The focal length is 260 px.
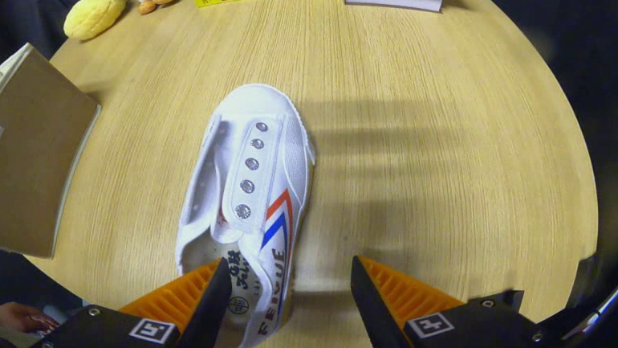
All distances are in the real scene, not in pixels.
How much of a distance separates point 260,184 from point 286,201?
0.021m

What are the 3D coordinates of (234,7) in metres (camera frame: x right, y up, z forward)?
(-0.114, 0.306, 0.332)

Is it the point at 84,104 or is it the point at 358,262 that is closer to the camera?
the point at 358,262

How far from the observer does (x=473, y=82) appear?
9.57 inches

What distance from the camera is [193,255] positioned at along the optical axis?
15.4 cm

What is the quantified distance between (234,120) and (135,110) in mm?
182

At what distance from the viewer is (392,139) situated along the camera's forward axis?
0.225 metres

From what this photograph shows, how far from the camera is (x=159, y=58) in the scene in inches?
11.82

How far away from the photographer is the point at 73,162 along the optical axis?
24.2cm

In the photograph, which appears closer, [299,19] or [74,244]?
[74,244]

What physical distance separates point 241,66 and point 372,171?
19.9 centimetres

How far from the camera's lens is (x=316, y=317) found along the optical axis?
181 mm

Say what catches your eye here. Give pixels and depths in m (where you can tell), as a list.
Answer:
- wooden tabletop [422,123]: 0.229 m
- white canvas shoe [250,203]: 0.159 m
- brown storage box [17,151]

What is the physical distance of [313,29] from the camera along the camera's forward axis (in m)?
0.291

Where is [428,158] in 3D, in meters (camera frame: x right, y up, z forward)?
(0.105, 0.014, 0.216)

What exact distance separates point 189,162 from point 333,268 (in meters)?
0.168

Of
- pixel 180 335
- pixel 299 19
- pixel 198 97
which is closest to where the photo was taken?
pixel 180 335

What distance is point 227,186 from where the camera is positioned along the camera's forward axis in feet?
0.523
